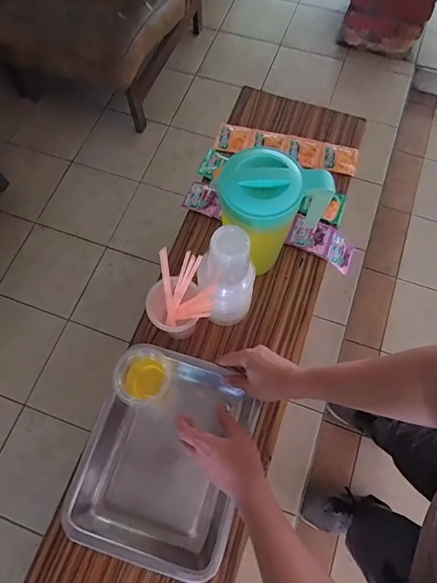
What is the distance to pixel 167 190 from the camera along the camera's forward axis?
153.3 centimetres

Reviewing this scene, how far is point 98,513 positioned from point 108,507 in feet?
0.056

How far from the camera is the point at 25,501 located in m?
1.155

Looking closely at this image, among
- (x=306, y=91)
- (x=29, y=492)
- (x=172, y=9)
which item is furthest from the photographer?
(x=306, y=91)

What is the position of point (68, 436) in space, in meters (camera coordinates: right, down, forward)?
(-0.455, 0.439, 1.214)

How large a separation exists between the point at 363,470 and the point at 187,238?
3.070 feet

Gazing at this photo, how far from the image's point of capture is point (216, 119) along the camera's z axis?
1.744 m

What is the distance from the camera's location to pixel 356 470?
1236 mm

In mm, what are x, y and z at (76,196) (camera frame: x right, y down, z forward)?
(-530, -356, 1496)

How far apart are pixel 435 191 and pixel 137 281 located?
1243mm

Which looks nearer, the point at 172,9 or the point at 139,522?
the point at 139,522

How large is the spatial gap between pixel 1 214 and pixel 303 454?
1400 millimetres

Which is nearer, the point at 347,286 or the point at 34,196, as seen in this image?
the point at 347,286

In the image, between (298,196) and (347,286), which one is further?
(347,286)

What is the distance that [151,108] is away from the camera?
196.2 cm

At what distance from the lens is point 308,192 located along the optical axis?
0.582 metres

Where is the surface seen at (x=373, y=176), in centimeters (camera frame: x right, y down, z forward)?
(59.6, -44.3, 154.2)

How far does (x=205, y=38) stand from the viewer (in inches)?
72.01

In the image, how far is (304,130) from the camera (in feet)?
3.012

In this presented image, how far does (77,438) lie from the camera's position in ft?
3.989

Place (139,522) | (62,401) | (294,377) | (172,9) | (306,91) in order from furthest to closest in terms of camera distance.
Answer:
(306,91) > (172,9) > (62,401) > (139,522) > (294,377)

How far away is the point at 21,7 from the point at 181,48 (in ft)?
2.498

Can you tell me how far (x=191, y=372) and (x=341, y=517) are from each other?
33.10 inches
